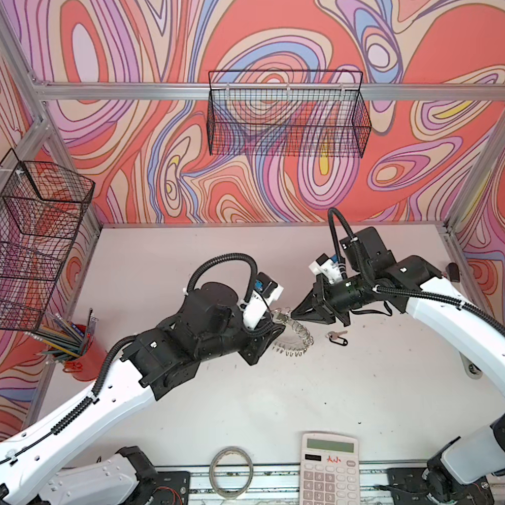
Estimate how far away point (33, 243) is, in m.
0.94
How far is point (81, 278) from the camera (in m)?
1.14
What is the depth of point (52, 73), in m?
0.90
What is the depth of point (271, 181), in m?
1.16
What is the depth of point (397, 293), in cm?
56.7
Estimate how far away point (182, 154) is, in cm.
109.1
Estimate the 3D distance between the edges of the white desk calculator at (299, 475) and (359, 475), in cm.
12.0
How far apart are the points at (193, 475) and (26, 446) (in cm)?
45.5
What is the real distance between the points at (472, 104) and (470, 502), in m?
0.93
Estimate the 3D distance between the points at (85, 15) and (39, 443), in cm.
85.7
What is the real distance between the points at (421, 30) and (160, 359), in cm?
90.7
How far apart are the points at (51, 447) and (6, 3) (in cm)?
89.4
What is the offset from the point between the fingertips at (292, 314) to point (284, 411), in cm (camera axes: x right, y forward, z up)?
-0.9, 10.1, -23.6
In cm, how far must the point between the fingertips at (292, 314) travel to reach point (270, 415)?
26.9
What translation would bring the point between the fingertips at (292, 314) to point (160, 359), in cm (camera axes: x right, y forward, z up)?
-19.7, -25.9, -2.1
